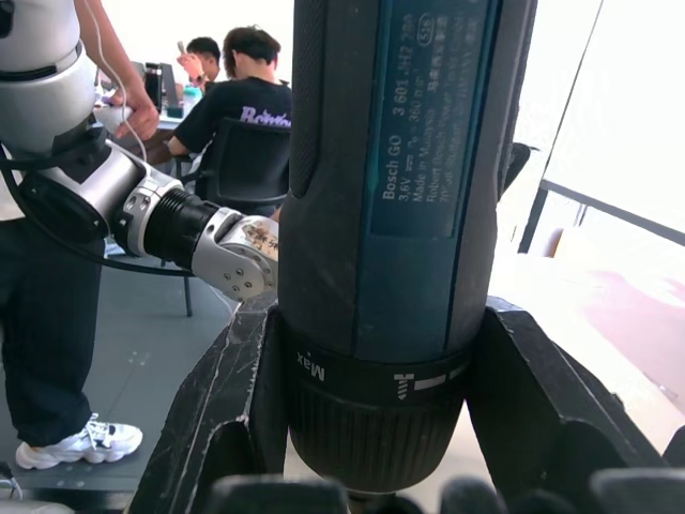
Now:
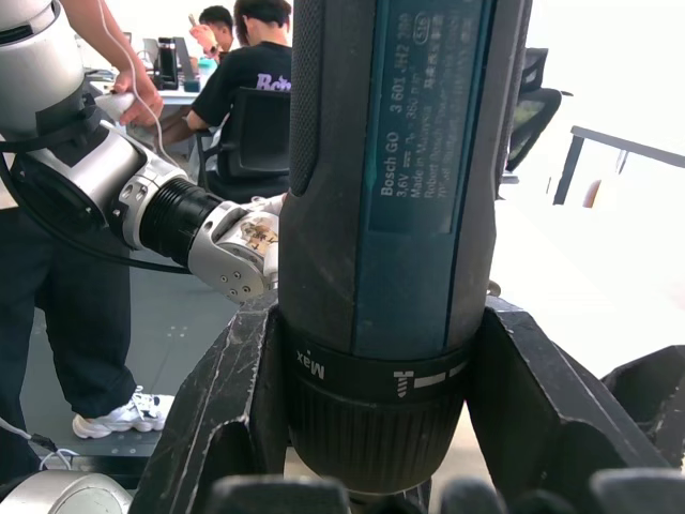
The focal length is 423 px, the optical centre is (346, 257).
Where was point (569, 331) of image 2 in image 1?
hidden
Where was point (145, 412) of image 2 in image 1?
[98, 442]
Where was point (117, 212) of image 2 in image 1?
moved
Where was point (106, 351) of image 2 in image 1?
[64, 375]
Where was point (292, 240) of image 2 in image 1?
on the gripper
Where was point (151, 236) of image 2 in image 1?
moved
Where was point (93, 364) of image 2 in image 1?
[48, 388]
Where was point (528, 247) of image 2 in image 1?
[495, 292]
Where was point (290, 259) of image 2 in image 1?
on the gripper
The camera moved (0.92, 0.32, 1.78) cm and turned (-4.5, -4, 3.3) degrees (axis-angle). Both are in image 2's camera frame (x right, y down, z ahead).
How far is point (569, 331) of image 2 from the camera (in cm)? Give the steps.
Same point in image 1: hidden, so can't triangulate
Depth ≈ 34.6 cm
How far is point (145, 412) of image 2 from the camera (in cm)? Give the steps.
Same point in image 1: (98, 442)
Lens distortion: small
With the camera's turn undone = (98, 442) rotated by (4.5, 4, -3.3) degrees = (152, 410)
Disparity in x = 152 − 145 = 7 px, too small to triangulate
Depth ≈ 103.4 cm
